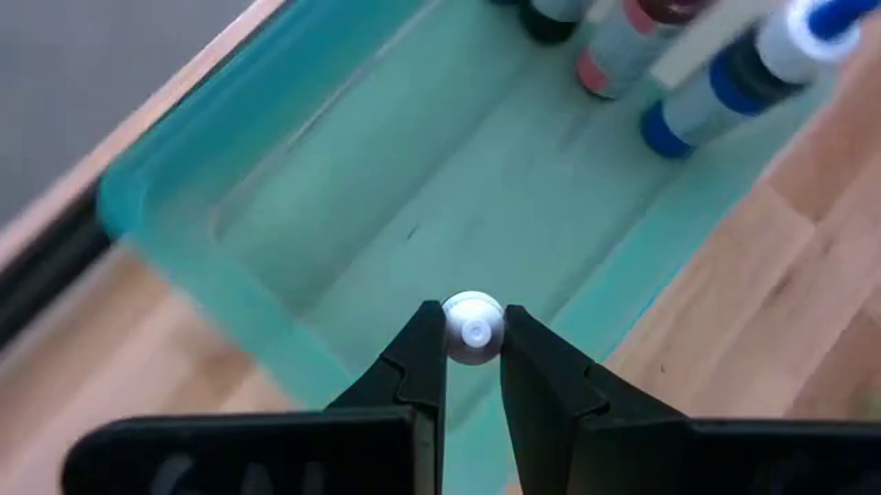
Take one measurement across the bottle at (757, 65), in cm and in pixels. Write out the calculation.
True size ≈ 2.9 cm
Edge pixels: (739, 39), (782, 99)
Apparent size = √((782 - 739)² + (99 - 39)²) = 74 px
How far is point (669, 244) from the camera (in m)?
0.241
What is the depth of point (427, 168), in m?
0.238
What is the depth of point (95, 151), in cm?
22.4
